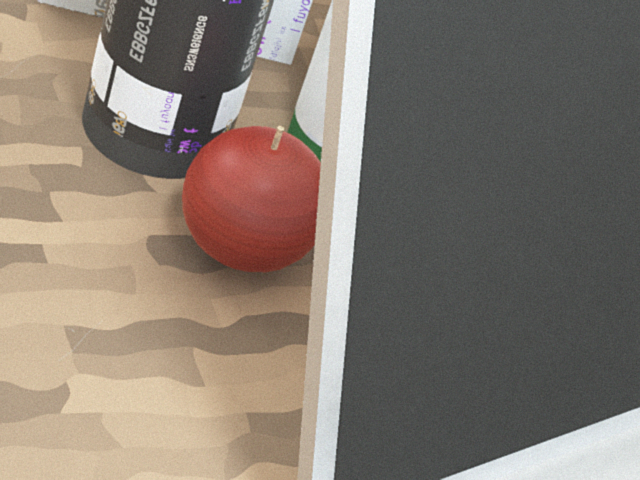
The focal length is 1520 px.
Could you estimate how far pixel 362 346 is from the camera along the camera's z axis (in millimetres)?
487

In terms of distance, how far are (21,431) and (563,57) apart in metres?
0.23

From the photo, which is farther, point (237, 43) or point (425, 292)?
point (237, 43)

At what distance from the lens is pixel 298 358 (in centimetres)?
59.0

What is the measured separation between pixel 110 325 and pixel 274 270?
0.235ft

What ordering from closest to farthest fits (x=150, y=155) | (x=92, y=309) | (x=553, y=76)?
(x=553, y=76) < (x=92, y=309) < (x=150, y=155)

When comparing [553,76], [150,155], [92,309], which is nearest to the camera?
[553,76]

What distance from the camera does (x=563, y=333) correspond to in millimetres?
547

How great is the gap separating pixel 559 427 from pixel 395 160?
15.4 cm

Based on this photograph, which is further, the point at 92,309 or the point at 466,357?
the point at 92,309

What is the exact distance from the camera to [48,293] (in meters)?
0.58

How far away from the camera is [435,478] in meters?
0.54

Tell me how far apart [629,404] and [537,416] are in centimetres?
5.1

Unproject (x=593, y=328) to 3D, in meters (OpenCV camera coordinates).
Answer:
(0.100, 0.032, 0.556)

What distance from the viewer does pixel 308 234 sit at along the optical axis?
1.947ft

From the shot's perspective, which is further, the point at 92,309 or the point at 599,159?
the point at 92,309

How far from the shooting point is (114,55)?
2.020 feet

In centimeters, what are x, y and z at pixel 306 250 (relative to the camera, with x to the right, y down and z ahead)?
(-0.5, 0.4, 60.1)

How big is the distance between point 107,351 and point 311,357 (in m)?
0.11

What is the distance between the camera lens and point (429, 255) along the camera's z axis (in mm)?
490

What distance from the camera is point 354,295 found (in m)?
0.48

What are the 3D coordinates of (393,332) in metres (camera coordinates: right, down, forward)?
(0.024, 0.030, 0.493)

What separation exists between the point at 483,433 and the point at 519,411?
0.02 metres
